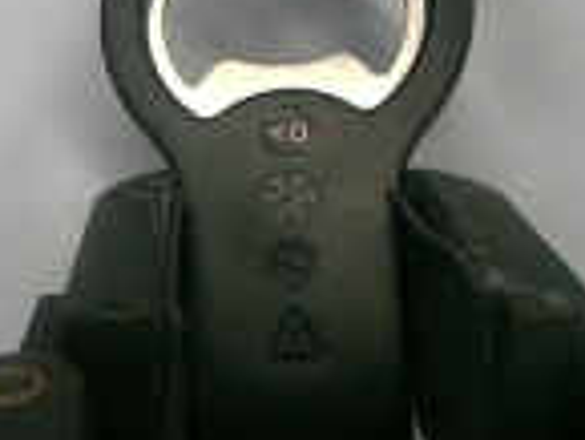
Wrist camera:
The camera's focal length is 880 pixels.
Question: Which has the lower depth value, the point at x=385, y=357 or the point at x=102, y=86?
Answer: the point at x=385, y=357

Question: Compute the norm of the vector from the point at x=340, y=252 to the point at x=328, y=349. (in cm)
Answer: about 1.0 centimetres

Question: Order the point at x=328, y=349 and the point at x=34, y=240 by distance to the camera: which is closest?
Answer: the point at x=328, y=349

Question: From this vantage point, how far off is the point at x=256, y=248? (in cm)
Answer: about 9.2 centimetres

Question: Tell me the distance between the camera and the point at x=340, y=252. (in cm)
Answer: about 9.2 centimetres

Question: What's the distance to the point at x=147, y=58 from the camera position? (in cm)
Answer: about 9.6 centimetres

